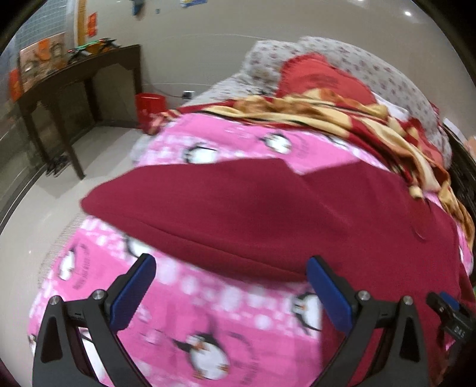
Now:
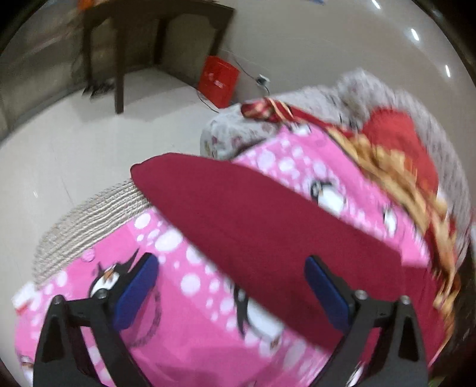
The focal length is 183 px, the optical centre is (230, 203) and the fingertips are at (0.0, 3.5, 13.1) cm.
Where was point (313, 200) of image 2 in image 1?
[188, 164]
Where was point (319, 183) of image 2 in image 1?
[187, 150]
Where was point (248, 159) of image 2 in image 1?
[139, 162]
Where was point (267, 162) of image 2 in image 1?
[150, 157]
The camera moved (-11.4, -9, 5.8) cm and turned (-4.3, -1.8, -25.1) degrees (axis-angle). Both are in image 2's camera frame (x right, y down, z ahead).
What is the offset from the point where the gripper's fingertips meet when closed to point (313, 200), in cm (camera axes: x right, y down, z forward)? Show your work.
In image 1: (188, 164)
Lens distortion: too large to triangulate
Estimated depth ~ 19.0 cm
Right of the camera ~ 9.4 cm
Down from the camera ~ -0.4 cm
From the fingertips = (right, down, depth) - fingertips = (9.4, -0.4, 19.0) - (0.0, 3.5, 13.1) = (9.4, -3.9, 5.9) cm
Between the fingers? no
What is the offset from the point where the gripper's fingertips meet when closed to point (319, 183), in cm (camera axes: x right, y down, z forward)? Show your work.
In image 1: (187, 150)
Lens distortion: too large to triangulate
Estimated depth ~ 19.4 cm
Right of the camera ~ 10.5 cm
Down from the camera ~ -2.4 cm
From the fingertips = (right, down, depth) - fingertips = (10.5, -2.4, 19.4) - (0.0, 3.5, 13.1) = (10.5, -5.9, 6.3) cm
Between the fingers? no
